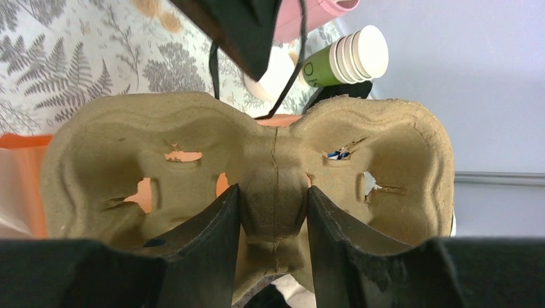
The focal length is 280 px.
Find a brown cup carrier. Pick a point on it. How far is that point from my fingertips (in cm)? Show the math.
Where the fingertips would meet: at (273, 191), depth ≈ 14.9 cm
Brown cup carrier: at (110, 145), depth ≈ 14.3 cm
Forward = object depth - fingertip depth = 14.3 - 14.9 = -0.6 cm
Right of the fingertips ≈ -8.5 cm
Down from the fingertips ≈ -2.4 cm
Straight-line distance = √(forward² + right² + down²) = √((-0.6)² + (-8.5)² + (-2.4)²) = 8.9 cm
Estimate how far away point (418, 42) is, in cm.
61.6
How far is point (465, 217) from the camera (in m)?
0.73
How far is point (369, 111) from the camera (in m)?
0.15
